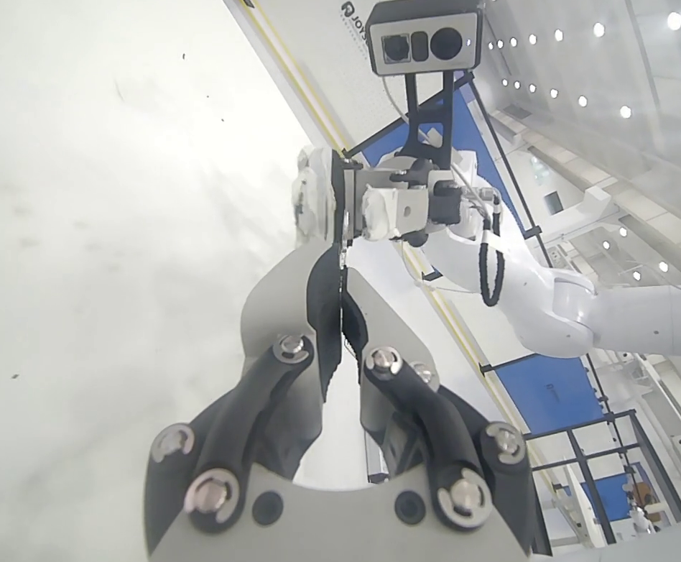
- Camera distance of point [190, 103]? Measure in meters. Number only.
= 0.330
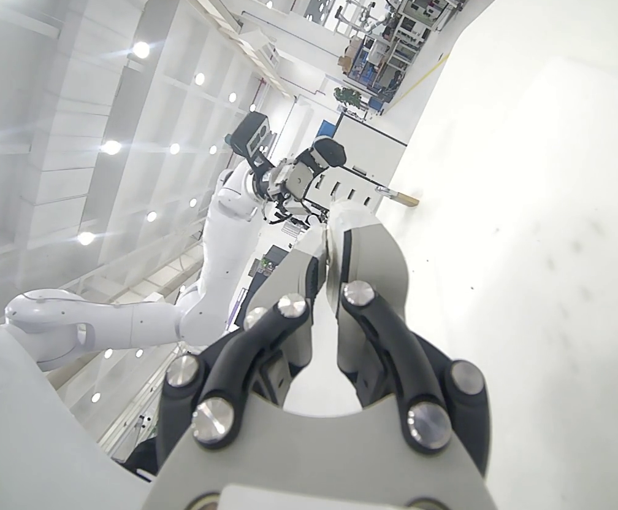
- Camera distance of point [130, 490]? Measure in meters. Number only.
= 0.381
